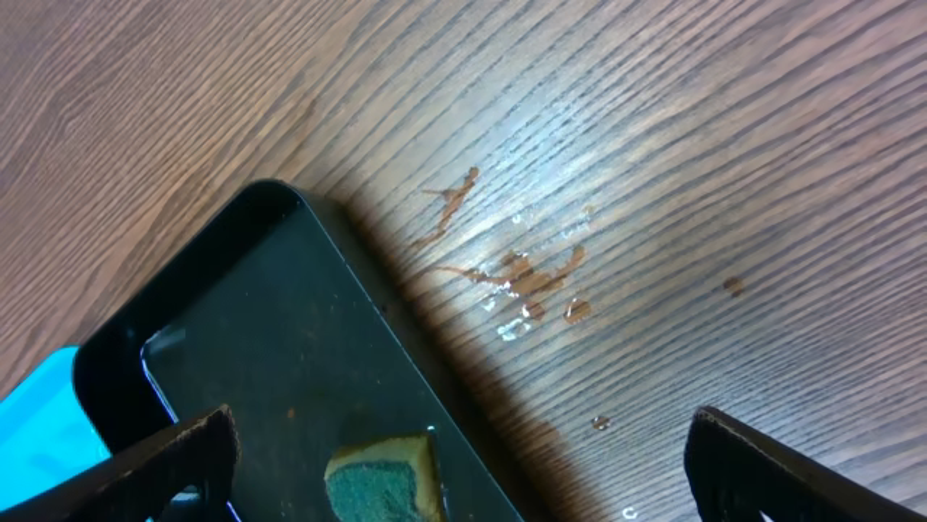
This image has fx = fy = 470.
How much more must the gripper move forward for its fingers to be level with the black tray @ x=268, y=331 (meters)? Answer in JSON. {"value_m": 0.149}
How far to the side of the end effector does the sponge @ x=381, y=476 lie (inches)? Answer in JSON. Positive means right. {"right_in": -1.5}
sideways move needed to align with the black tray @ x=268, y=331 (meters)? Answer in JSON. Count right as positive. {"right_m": -0.108}
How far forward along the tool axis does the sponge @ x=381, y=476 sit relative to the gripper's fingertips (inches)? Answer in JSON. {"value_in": 3.5}
